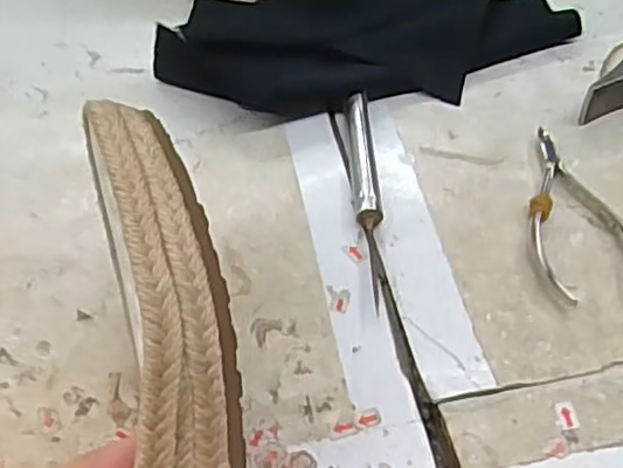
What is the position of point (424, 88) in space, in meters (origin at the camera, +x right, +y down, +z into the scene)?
(0.061, -0.078, 0.392)

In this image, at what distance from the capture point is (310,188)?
34.8 centimetres

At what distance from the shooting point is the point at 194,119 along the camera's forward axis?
37.6cm

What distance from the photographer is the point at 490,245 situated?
1.084 feet

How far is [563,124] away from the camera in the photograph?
0.378 metres

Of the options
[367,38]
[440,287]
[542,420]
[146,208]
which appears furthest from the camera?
[367,38]

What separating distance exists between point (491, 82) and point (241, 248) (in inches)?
6.89

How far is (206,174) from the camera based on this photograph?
35.4 centimetres

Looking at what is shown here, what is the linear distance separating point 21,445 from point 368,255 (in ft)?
0.520

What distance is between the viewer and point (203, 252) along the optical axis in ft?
0.692

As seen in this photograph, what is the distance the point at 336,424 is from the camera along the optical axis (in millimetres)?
280

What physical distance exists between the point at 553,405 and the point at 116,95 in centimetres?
26.2

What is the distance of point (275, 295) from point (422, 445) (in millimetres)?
86

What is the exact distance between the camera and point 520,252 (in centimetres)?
32.7

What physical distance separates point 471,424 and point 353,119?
16.2 centimetres

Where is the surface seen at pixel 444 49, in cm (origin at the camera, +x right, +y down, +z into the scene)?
(7.2, -10.0, 39.6)

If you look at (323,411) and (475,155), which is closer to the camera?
(323,411)

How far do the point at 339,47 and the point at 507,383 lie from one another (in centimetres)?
20.3

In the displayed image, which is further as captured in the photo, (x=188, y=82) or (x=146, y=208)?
(x=188, y=82)

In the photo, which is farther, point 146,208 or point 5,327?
point 5,327

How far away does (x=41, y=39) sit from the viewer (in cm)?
41.7

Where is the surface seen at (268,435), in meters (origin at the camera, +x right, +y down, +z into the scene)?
(-0.016, 0.076, 0.276)

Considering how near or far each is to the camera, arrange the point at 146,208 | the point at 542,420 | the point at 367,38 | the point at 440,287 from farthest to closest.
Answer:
the point at 367,38 → the point at 440,287 → the point at 542,420 → the point at 146,208
